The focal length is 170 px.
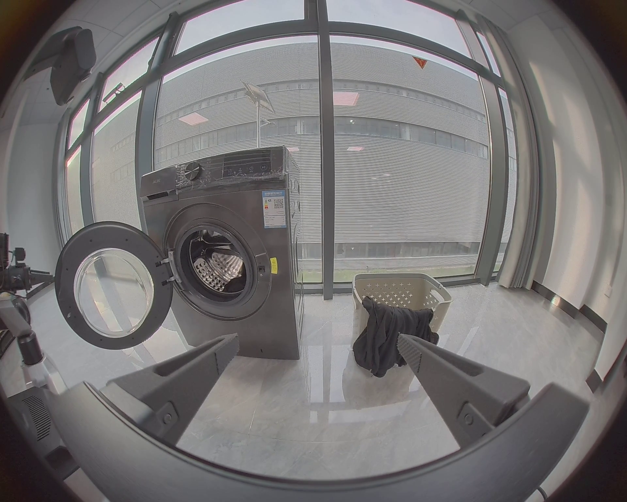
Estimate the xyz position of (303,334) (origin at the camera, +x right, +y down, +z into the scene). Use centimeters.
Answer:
(-5.6, 45.2, 85.5)

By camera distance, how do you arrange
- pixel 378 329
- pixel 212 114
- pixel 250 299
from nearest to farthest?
pixel 378 329 → pixel 250 299 → pixel 212 114

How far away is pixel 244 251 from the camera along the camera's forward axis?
20.74 inches

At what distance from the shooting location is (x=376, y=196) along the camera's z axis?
1072 millimetres

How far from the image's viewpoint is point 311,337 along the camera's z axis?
83.4cm

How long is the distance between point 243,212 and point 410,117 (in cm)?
123.4

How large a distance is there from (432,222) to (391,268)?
1.575 feet

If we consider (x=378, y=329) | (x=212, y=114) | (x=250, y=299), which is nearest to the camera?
(x=378, y=329)

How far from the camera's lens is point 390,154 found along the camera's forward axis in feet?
3.209

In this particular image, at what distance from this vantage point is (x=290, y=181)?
0.502 metres

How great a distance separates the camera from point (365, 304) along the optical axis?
0.523m

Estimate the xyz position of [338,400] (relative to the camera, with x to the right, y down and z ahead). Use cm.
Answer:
(9.0, 56.4, 50.2)

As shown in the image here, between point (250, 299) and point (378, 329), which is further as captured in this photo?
point (250, 299)

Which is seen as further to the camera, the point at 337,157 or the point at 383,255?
the point at 383,255

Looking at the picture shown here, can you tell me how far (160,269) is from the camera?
493 millimetres

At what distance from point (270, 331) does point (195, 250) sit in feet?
1.725

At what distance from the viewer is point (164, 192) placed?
451mm

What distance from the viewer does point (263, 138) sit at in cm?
95.6

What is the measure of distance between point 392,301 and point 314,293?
61.2cm

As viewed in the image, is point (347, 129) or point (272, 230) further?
point (347, 129)

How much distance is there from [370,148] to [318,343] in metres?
1.195

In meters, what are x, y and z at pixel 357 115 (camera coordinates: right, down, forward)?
(0.272, -0.856, 0.883)

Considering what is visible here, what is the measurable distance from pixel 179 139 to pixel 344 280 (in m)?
1.697
